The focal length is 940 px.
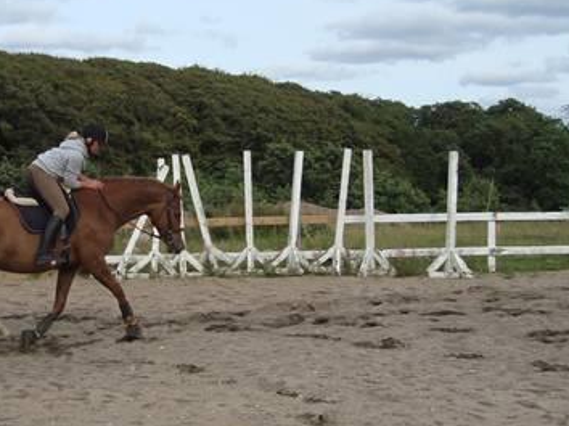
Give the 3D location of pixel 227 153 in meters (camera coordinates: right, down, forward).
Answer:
(-2.73, -2.81, 44.65)

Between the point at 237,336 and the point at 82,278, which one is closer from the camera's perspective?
the point at 237,336

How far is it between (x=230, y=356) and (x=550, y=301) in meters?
5.23

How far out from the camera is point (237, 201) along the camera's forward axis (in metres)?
22.6

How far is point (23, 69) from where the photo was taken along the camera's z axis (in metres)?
43.6

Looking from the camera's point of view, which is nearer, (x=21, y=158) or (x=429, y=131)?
(x=21, y=158)

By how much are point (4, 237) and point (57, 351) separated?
1.27 metres

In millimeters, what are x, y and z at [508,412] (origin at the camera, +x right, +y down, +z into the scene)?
(1545, 1384, 6616)

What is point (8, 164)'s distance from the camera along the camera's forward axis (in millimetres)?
35620

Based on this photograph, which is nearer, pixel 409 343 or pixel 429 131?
pixel 409 343

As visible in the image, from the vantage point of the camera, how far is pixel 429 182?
4706 cm

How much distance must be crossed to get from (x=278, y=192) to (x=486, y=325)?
2240 centimetres

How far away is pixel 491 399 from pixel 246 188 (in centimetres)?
1002

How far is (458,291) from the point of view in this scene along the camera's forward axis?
44.9ft

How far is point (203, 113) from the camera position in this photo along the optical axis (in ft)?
153

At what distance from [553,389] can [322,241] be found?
36.3 ft

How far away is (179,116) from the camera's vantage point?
44429 mm

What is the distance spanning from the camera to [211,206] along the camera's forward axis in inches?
916

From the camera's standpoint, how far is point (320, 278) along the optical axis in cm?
1559

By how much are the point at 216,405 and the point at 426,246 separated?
38.1 feet

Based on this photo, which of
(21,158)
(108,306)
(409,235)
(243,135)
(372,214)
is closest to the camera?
(108,306)

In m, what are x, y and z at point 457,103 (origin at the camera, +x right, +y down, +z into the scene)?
(10.16, -6.44, 57.37)

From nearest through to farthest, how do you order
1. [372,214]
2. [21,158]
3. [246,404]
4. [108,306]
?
[246,404] → [108,306] → [372,214] → [21,158]
